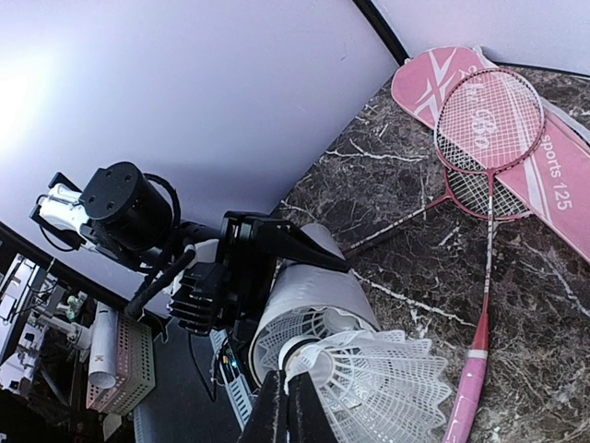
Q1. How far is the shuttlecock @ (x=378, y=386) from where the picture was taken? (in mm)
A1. 103 mm

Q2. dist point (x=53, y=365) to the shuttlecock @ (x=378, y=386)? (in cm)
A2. 420.8 cm

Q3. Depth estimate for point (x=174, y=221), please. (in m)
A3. 0.272 m

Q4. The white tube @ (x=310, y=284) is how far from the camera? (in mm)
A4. 178 mm

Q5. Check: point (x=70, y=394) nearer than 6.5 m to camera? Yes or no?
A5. Yes

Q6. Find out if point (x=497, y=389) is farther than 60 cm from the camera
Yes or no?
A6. No

